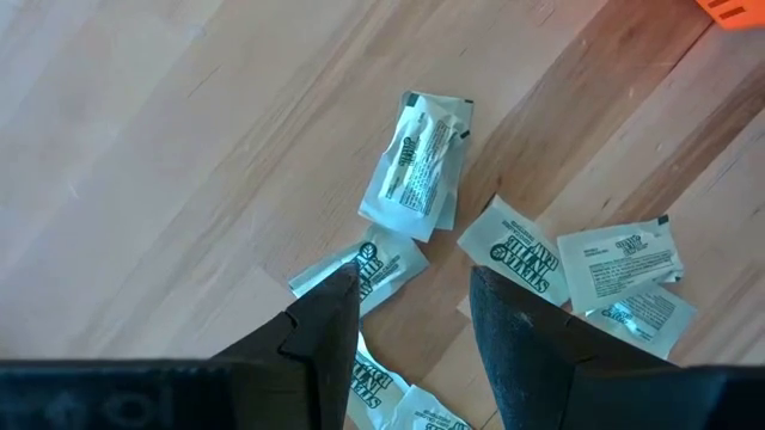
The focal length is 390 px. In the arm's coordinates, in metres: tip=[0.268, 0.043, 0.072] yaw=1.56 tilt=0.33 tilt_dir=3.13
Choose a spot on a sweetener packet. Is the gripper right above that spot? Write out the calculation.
Sweetener packet: pixel (389, 258)
Spot straight below the gripper: (407, 256)
Gap right in the image ≈ -0.008 m
Gap up in the image ≈ -0.001 m
Image right, in the arm's axes = (cos(yaw), sin(yaw)) = (cos(1.56), sin(1.56)) = (0.011, 1.000)
Image up, in the arm's axes = (-sin(yaw), cos(yaw)) = (-1.000, 0.011)
Move = gap right × image right + gap up × image up = -0.008 × (0.011, 1.000) + (-0.001) × (-1.000, 0.011) = (0.001, -0.008) m
New position = tip + move = (0.268, 0.043) + (0.001, -0.008) = (0.269, 0.035) m
Length of the move = √(0.001² + (-0.008)²) = 0.008 m
Lined up (within 0.02 m)? 0.008 < 0.02, so yes
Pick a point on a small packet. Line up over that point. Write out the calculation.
Small packet: pixel (619, 257)
Spot straight below the gripper: (407, 256)
Gap right in the image ≈ 0.097 m
Gap up in the image ≈ 0.000 m
Image right, in the arm's axes = (cos(yaw), sin(yaw)) = (cos(1.56), sin(1.56)) = (0.011, 1.000)
Image up, in the arm's axes = (-sin(yaw), cos(yaw)) = (-1.000, 0.011)
Move = gap right × image right + gap up × image up = 0.097 × (0.011, 1.000) + 0.000 × (-1.000, 0.011) = (0.001, 0.097) m
New position = tip + move = (0.268, 0.043) + (0.001, 0.097) = (0.269, 0.140) m
Length of the move = √(0.001² + 0.097²) = 0.097 m
Lined up before moving (within 0.02 m)? 0.097 ≥ 0.02, so no
